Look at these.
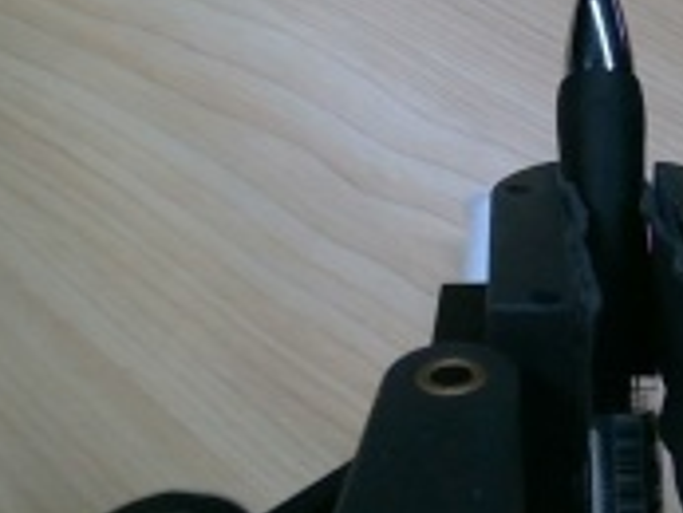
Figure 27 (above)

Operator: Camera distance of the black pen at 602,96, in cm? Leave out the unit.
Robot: 9.2
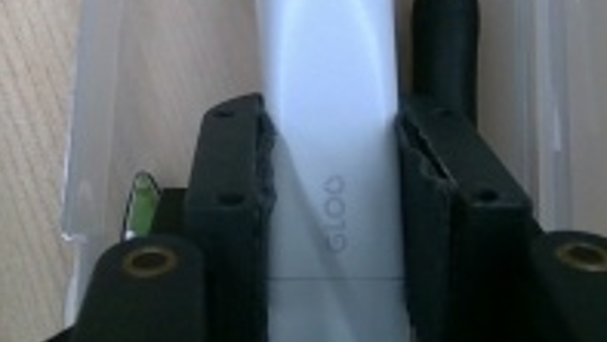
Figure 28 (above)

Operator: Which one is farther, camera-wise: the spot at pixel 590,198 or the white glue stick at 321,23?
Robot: spot at pixel 590,198
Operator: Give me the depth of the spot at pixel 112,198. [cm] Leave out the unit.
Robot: 11.9
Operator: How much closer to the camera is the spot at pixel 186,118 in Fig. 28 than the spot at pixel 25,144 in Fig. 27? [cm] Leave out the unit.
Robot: 12.8
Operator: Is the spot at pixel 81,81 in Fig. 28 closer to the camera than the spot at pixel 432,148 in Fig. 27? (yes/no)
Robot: Yes.
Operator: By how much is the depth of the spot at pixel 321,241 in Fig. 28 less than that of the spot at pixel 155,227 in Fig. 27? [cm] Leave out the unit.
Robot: 14.0
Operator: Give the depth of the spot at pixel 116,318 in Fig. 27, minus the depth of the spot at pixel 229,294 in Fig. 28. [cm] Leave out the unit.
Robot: 14.7
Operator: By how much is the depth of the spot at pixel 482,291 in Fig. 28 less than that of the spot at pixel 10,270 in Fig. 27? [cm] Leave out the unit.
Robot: 15.6
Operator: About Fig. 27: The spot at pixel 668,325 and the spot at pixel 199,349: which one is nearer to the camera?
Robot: spot at pixel 668,325
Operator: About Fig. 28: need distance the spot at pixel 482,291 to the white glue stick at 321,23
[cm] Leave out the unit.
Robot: 4.1
